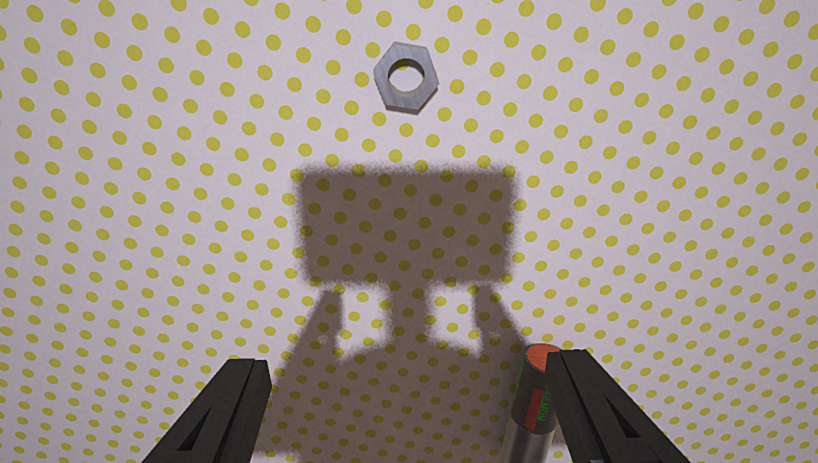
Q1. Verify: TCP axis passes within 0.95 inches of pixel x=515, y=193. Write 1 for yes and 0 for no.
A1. 0

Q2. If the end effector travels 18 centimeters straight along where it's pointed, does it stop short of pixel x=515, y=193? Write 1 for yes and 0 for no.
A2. 0

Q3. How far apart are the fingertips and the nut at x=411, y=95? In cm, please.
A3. roughly 10.8 centimeters

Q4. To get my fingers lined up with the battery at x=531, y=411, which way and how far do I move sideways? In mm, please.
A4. 55 millimeters to the right

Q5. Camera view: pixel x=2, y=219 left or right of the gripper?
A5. left

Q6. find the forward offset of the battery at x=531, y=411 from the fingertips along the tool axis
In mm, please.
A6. roughly 91 millimeters

